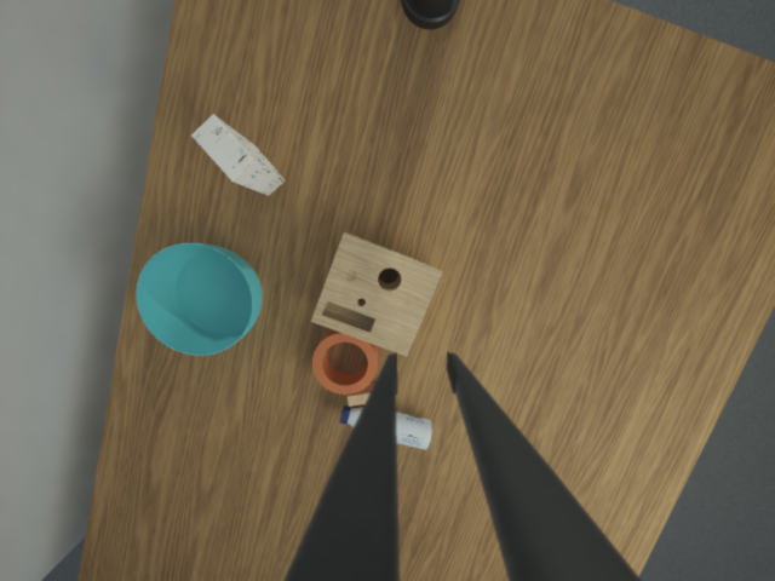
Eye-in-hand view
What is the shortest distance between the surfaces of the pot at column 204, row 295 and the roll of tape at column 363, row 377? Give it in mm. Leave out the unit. 107
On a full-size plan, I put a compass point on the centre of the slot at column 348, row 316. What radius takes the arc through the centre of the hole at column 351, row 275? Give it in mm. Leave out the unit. 63
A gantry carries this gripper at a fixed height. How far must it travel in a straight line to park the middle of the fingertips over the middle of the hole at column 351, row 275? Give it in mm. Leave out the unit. 58
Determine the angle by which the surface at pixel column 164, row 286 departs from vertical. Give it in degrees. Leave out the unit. 15
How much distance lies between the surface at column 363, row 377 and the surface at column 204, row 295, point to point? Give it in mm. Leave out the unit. 308
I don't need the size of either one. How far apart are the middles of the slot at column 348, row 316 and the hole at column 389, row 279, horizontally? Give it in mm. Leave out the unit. 84
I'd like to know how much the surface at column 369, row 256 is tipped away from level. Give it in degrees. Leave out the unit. 0
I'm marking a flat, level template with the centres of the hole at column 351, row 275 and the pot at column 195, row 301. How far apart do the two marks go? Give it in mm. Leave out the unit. 238
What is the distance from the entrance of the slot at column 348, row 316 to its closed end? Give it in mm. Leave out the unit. 32
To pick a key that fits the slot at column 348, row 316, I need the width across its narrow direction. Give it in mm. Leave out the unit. 24
